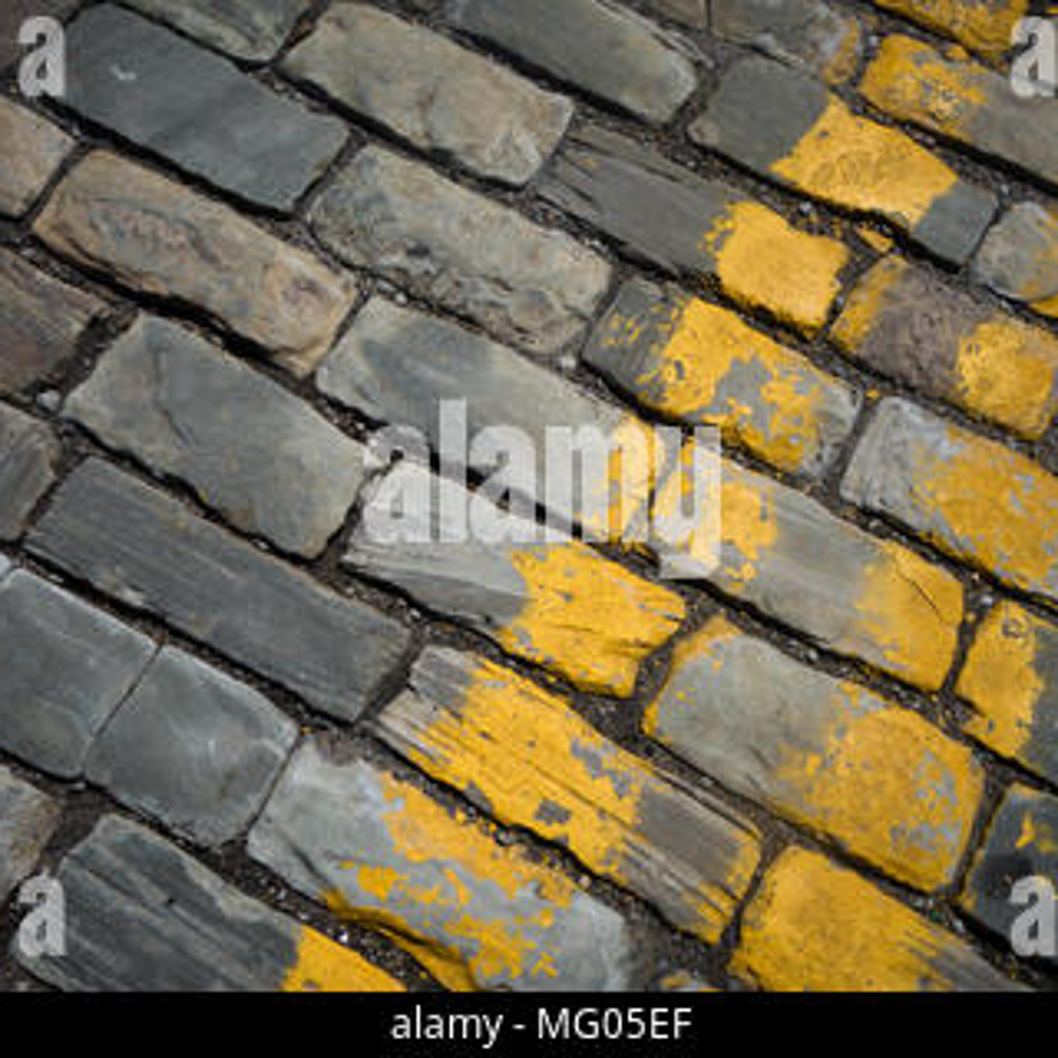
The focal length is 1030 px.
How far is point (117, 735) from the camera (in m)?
0.588
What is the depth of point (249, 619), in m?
0.613
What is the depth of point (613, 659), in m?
0.627
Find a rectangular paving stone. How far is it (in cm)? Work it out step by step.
Pixel: (438, 881)
Endpoints: (272, 798), (639, 983)
Apparent span = sqrt((639 - 272)**2 + (983 - 798)**2) = 411 px
Physical span ~ 23.0 cm
Distance from the camera = focal length * physical span / apparent span = 1030 * 23.0 / 411 = 57.6 cm
